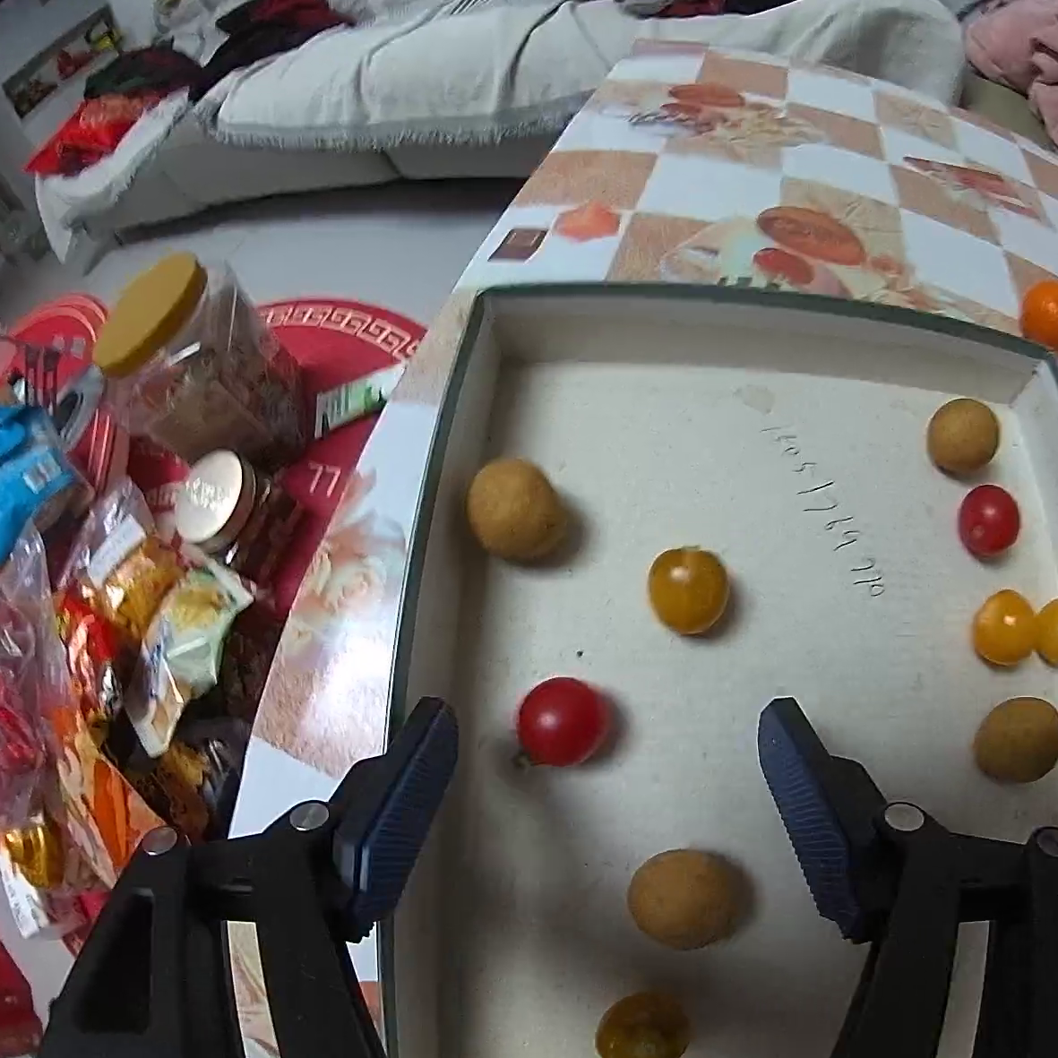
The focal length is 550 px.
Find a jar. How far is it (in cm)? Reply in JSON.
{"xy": [241, 513], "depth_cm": 32.6}
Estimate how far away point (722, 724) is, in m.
0.140
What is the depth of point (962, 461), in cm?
15.2
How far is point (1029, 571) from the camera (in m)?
0.151
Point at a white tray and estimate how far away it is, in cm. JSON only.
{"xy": [679, 412], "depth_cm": 17.4}
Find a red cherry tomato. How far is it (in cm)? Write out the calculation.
Position in the image: (559, 716)
Endpoints: (517, 721), (607, 721)
Size in the image = 607 - 517 = 90 px
True size ≈ 2.2 cm
Depth = focal length · true size / size in the image = 550 · 2.2 / 90 = 13.4 cm
